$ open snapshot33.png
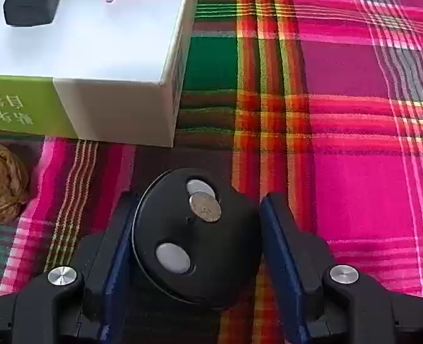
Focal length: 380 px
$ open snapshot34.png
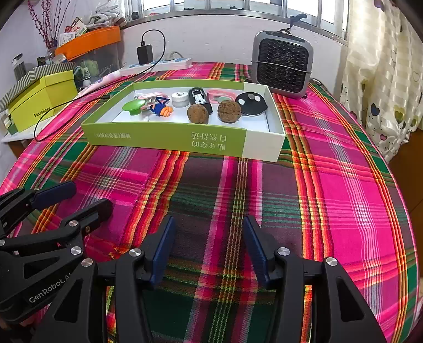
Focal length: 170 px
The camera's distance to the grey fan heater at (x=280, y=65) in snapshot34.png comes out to 9.7 inches.
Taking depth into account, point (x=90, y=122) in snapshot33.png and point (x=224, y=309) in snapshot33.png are 3.1 inches apart.
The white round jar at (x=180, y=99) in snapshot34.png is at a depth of 9.2 inches.
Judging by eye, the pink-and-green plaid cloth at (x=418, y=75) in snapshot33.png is 6.4 inches from the camera.
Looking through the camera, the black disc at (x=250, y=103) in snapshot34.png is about 8.9 inches away.
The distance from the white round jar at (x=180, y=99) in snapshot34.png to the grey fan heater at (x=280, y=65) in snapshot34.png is 7.6 inches.
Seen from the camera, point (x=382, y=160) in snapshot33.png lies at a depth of 5.5 inches.
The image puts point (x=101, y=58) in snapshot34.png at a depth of 17.0 inches.
